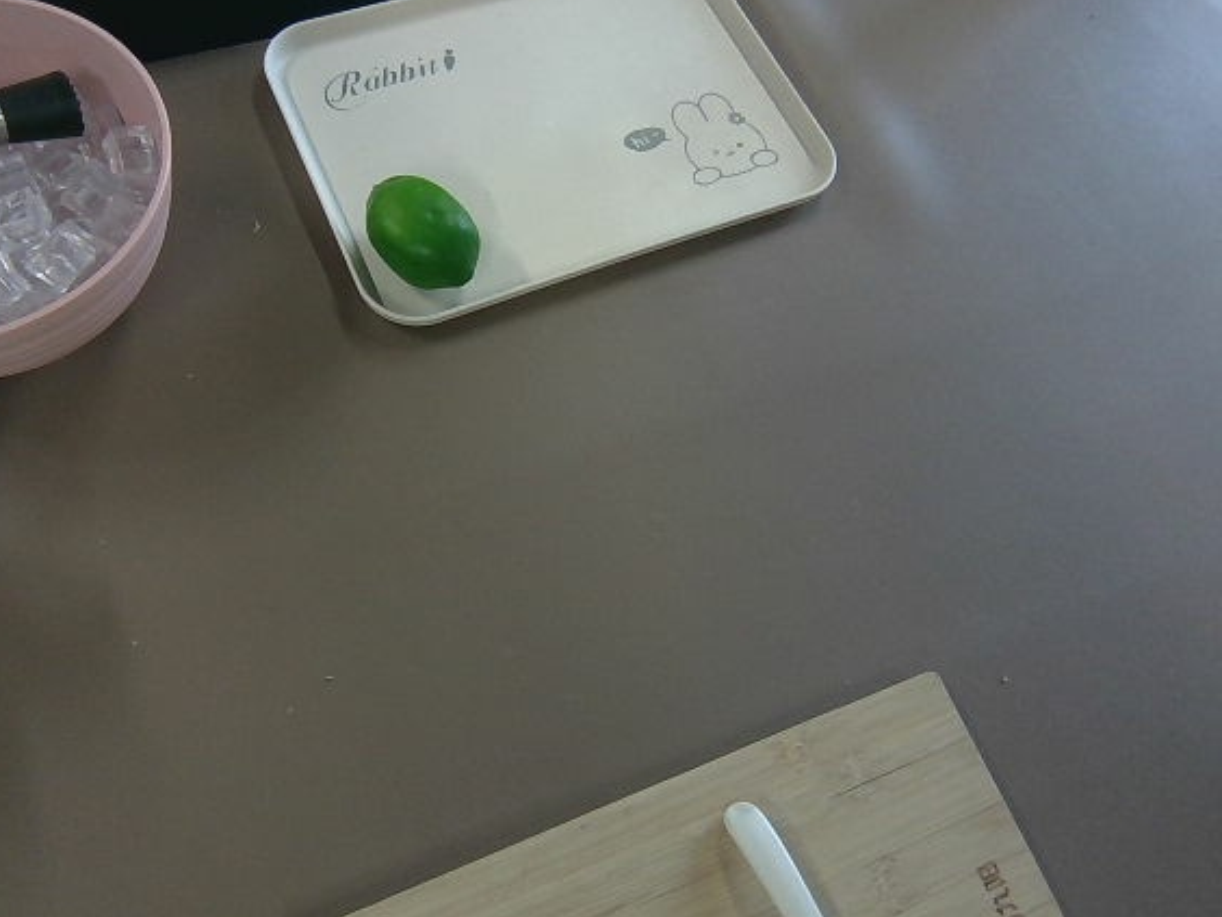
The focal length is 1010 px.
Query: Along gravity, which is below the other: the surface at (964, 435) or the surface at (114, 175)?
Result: surface at (964, 435)
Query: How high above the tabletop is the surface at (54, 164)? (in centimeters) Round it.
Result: 7
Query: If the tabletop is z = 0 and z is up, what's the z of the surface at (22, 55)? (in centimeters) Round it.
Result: 7
